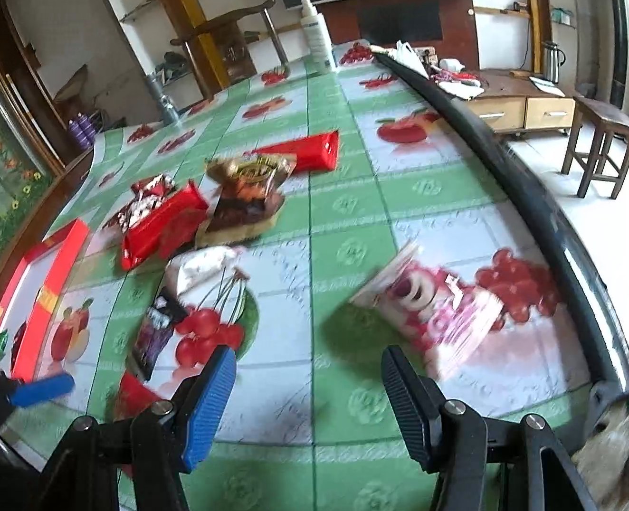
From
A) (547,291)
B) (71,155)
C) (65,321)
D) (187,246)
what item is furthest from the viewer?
(71,155)

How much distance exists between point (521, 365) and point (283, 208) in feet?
0.685

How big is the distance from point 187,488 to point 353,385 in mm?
114

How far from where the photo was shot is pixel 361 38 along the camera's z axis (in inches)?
51.73

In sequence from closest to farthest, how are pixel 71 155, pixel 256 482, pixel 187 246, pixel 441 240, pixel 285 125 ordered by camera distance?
pixel 256 482, pixel 441 240, pixel 187 246, pixel 285 125, pixel 71 155

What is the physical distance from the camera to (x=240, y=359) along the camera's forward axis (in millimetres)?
164

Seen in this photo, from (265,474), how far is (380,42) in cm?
185.9

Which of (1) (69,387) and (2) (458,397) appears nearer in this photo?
(2) (458,397)

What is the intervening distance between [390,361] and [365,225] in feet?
0.399

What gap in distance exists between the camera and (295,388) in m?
0.144

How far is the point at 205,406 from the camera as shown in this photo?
77 mm

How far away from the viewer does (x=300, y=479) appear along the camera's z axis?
0.362ft

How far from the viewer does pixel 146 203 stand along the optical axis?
29.1 centimetres

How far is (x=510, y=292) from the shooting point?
14.2 centimetres

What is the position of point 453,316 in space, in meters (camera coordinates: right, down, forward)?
(0.067, 0.028, 0.126)

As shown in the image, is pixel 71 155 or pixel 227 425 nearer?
pixel 227 425

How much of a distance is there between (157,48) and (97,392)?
69.41 inches

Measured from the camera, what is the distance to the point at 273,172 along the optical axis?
0.703 ft

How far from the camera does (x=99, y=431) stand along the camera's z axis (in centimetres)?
5.7

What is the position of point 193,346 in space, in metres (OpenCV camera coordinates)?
(-0.081, 0.060, 0.178)

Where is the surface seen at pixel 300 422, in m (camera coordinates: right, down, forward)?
(-0.007, 0.084, 0.130)

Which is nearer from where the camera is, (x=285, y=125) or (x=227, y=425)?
(x=227, y=425)

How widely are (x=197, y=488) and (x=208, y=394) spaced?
0.094m
